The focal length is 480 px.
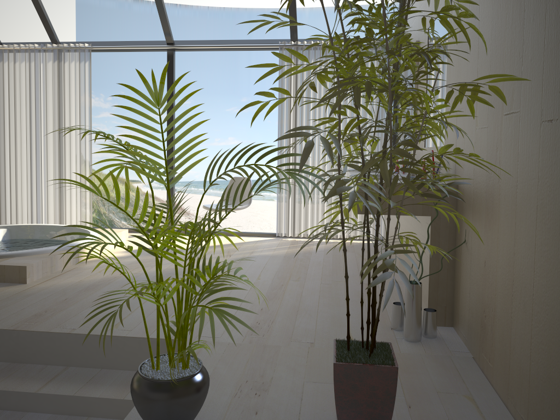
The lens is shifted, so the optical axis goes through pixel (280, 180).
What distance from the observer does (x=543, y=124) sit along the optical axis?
5.02ft

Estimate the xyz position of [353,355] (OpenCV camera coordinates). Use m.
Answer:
(0.24, 0.57, 1.58)

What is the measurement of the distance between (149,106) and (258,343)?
141 centimetres

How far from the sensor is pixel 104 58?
14345 mm

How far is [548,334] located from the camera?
1.46 metres

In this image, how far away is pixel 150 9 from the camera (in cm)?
1485

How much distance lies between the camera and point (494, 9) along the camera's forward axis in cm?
204

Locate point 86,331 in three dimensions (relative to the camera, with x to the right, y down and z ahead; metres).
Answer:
(-0.99, 0.77, 2.47)

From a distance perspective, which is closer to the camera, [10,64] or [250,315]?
[250,315]

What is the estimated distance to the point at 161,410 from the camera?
1.50m

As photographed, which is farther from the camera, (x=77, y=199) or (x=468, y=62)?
(x=77, y=199)

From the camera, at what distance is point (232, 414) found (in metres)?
1.71

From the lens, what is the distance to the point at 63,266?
378 cm

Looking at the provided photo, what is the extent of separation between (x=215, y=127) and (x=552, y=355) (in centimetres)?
1457

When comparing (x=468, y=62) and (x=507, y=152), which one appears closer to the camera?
(x=507, y=152)

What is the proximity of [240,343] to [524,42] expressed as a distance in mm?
1772

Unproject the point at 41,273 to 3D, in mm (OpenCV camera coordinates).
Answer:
(-1723, 670, 3494)

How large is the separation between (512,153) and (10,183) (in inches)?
214

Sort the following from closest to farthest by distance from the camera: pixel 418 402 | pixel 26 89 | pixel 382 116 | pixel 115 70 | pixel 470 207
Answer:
1. pixel 418 402
2. pixel 470 207
3. pixel 382 116
4. pixel 26 89
5. pixel 115 70

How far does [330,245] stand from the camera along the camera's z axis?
492 centimetres

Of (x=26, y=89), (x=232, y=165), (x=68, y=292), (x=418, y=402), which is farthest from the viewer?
(x=232, y=165)

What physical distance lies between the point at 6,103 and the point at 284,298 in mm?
4289

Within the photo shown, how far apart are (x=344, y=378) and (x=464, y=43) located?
5.95 ft
